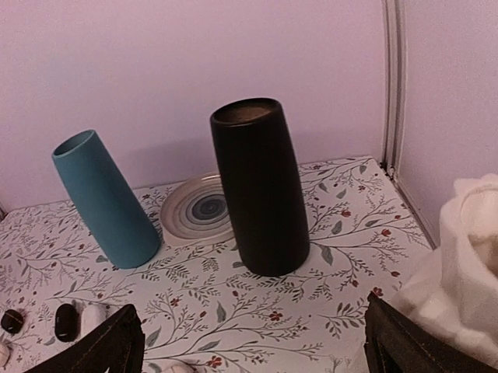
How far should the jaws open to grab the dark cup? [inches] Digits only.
3.2
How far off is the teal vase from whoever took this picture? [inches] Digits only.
12.8
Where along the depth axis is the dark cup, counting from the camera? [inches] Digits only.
9.1
